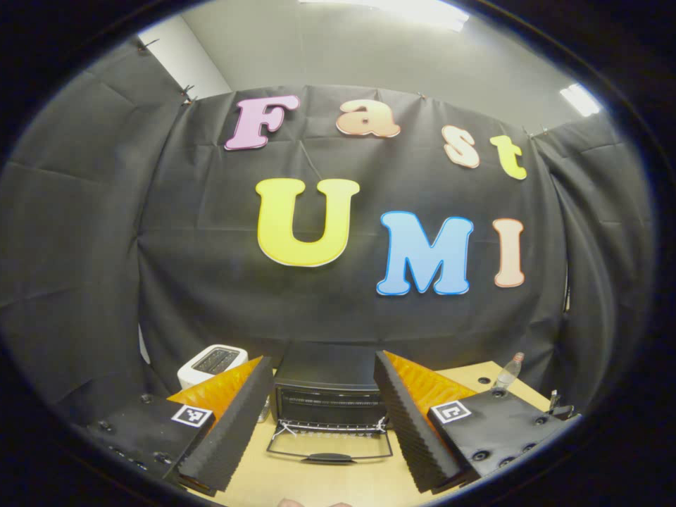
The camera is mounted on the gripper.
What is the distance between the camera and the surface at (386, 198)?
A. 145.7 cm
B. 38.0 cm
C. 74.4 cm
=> C.
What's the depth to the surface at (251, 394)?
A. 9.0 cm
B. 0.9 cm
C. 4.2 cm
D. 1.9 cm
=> A.
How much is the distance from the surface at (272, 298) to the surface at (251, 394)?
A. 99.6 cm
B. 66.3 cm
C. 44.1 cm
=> B.
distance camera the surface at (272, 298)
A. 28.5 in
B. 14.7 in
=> A.
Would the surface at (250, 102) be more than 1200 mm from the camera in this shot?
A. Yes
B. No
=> B.
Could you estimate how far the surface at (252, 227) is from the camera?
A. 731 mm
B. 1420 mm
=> A.
